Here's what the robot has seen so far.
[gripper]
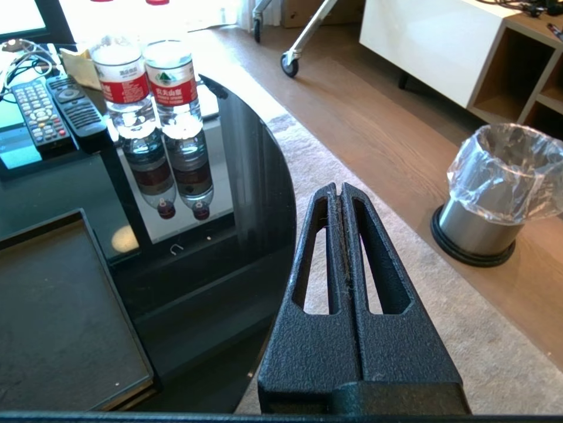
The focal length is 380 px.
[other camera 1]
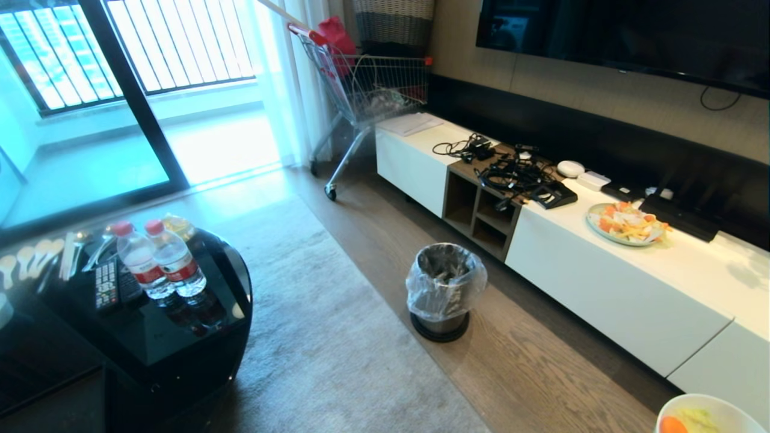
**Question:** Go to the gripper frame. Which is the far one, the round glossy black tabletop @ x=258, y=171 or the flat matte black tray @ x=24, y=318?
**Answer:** the round glossy black tabletop

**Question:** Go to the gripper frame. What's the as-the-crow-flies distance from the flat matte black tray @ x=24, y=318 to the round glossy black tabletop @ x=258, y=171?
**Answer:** 0.317 m

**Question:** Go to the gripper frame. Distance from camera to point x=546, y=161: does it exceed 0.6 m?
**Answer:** yes

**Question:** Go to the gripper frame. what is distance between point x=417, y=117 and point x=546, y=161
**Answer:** 0.668 m

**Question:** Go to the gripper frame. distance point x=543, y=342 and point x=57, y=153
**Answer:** 1.016 m

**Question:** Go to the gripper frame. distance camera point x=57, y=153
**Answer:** 0.561 m

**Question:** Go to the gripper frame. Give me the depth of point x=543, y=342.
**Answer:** 0.815 m

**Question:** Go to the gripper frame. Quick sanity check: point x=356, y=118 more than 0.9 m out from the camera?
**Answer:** yes

